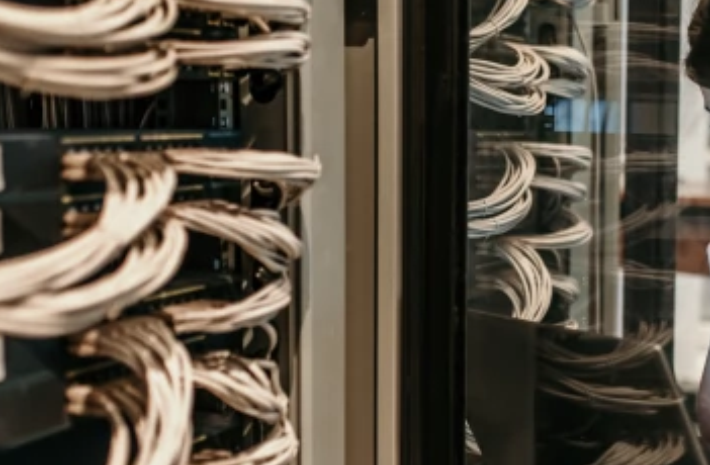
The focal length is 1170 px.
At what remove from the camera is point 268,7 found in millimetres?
1004

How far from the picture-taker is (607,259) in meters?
1.42

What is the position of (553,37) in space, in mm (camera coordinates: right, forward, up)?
(252, 1480, 248)

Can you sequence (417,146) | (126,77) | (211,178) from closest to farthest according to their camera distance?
(126,77), (211,178), (417,146)

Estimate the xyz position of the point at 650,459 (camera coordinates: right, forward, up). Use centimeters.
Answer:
(34, 133, -26)

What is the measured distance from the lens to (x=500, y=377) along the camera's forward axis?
140 cm

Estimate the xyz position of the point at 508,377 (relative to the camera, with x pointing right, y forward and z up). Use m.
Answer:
(0.19, 1.41, -0.18)

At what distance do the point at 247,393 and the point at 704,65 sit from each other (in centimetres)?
66

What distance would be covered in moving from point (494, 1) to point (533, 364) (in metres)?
0.45

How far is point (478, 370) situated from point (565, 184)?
0.28 meters

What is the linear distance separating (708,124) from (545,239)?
0.28 meters

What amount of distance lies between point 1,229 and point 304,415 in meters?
0.42

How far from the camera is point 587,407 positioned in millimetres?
1388

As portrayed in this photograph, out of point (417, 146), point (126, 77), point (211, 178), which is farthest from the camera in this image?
point (417, 146)

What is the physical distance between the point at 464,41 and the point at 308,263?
320 mm

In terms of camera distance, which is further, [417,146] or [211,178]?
[417,146]

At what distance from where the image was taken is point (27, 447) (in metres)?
0.88

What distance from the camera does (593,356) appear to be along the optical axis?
138cm

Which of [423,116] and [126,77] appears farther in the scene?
[423,116]

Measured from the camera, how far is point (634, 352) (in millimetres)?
1364

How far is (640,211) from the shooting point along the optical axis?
1.39 meters

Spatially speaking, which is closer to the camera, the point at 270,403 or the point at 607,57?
the point at 270,403

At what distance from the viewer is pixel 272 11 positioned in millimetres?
1009
